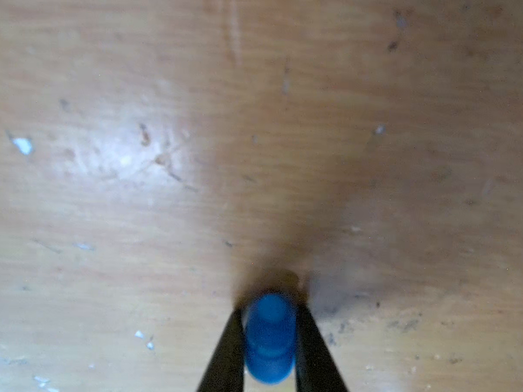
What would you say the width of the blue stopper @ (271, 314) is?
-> 1.3 cm
